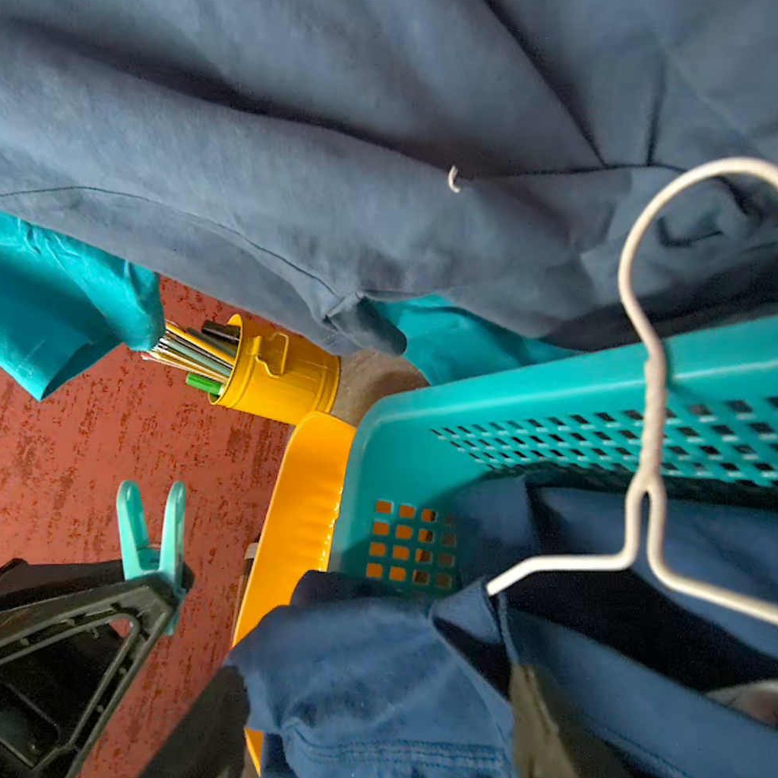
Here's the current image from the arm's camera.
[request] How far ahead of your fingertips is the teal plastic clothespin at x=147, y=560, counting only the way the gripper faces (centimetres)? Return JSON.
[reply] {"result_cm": 8.7}
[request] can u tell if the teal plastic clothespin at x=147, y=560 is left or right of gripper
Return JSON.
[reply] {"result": "left"}
